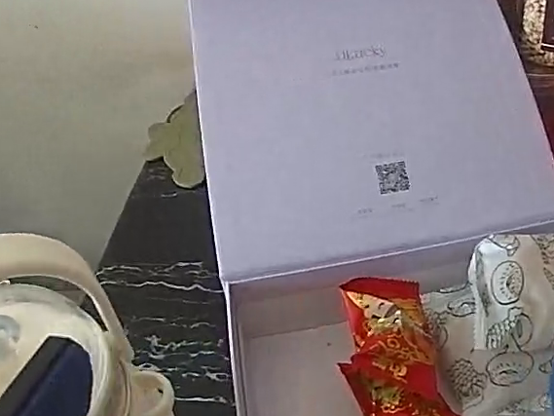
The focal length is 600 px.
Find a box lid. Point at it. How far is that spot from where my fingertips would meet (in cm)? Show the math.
Where the fingertips would meet: at (322, 324), depth ≈ 13.1 cm
Box lid: at (366, 104), depth ≈ 38.7 cm
Ahead = object depth − fingertip depth = 38.7 − 13.1 = 25.6 cm
Right of the fingertips ≈ 2.8 cm
Down from the fingertips ≈ -7.6 cm
Distance = √(ahead² + right² + down²) = √(25.6² + 2.8² + (-7.6)²) = 26.9 cm
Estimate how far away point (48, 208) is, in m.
0.773
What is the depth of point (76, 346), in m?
0.109
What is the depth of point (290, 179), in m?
0.367
